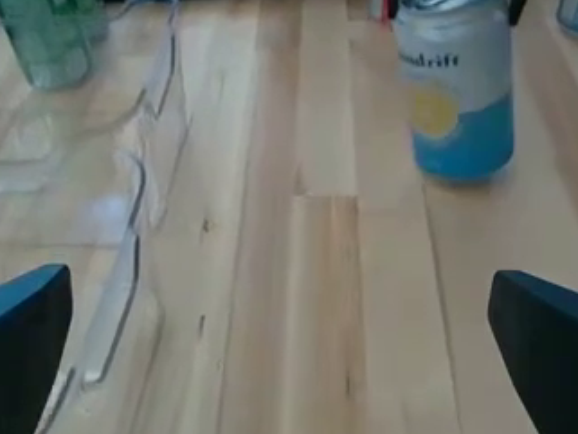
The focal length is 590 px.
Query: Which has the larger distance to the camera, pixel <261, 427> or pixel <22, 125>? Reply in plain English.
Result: Measured from the camera, the farther of pixel <261, 427> and pixel <22, 125> is pixel <22, 125>.
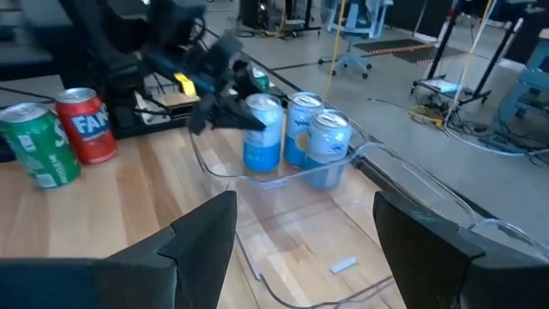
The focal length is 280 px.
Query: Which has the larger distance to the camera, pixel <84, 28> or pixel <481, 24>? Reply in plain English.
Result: Measured from the camera, the farther of pixel <84, 28> and pixel <481, 24> is pixel <481, 24>.
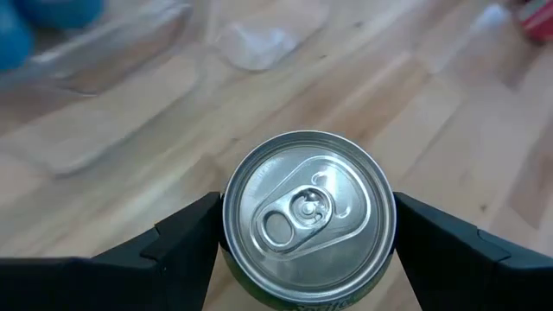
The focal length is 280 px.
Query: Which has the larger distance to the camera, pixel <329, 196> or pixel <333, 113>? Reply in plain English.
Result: Measured from the camera, the farther of pixel <329, 196> and pixel <333, 113> is pixel <333, 113>.
